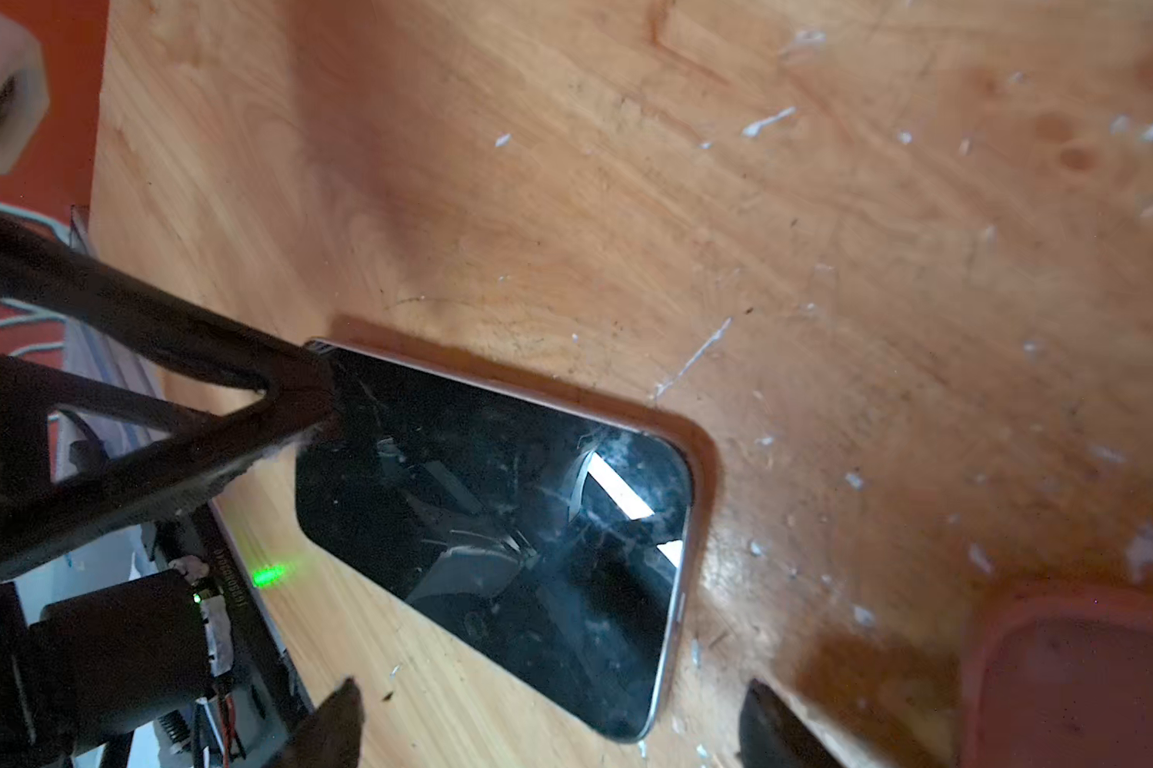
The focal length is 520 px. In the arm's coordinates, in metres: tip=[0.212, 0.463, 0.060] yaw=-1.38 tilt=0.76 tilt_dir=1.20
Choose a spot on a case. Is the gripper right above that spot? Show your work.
Case: at (1124, 739)
Spot straight below the gripper: (633, 639)
Error right in the picture ≈ 0.078 m
Error up in the picture ≈ 0.009 m (measured in the arm's xy plane; from this camera angle, the point appears below the landing spot)
Picture right, in the arm's axes = (cos(yaw), sin(yaw)) = (cos(-1.38), sin(-1.38)) = (0.190, -0.982)
Picture up, in the arm's axes = (-sin(yaw), cos(yaw)) = (0.982, 0.190)
Move = error right × picture right + error up × picture up = 0.078 × (0.190, -0.982) + 0.009 × (0.982, 0.190) = (0.024, -0.075) m
Target = tip + move = (0.212, 0.463) + (0.024, -0.075) = (0.236, 0.388) m
Length of the move = √(0.024² + (-0.075)²) = 0.079 m
Lined up (within 0.02 m)? 0.079 ≥ 0.02, so no
